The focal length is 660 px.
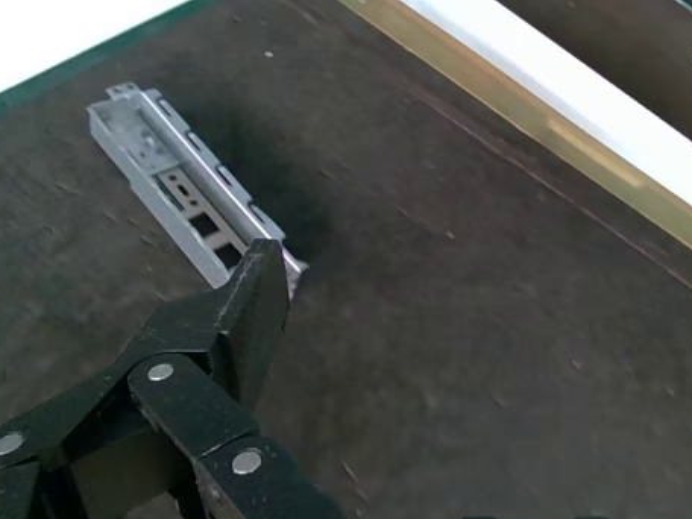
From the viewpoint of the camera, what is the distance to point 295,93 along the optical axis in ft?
1.329

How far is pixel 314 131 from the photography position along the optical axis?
393mm

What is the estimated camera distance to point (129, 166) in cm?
33.2

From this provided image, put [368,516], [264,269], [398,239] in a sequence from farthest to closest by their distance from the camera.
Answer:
[398,239]
[368,516]
[264,269]

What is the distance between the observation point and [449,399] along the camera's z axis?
321 mm

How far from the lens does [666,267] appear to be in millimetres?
407

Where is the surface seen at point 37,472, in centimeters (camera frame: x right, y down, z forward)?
(-4.0, 2.8, 9.6)

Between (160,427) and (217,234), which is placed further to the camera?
(217,234)

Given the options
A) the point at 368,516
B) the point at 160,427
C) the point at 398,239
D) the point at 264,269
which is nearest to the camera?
the point at 160,427

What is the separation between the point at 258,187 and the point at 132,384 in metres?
0.258

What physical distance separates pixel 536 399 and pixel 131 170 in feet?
0.751

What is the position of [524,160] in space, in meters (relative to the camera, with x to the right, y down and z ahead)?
(0.119, -0.066, 0.425)

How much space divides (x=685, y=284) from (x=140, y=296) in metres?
0.324

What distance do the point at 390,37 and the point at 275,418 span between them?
0.905ft

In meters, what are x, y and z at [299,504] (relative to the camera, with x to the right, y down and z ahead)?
(-0.005, 0.029, 0.082)

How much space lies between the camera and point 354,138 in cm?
39.8

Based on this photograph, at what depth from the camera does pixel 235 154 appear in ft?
1.211

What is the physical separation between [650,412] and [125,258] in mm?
280

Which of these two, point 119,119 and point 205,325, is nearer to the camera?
point 205,325

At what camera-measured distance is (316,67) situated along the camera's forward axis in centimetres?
42.1

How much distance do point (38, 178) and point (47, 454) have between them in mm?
259

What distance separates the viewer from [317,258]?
1.138ft
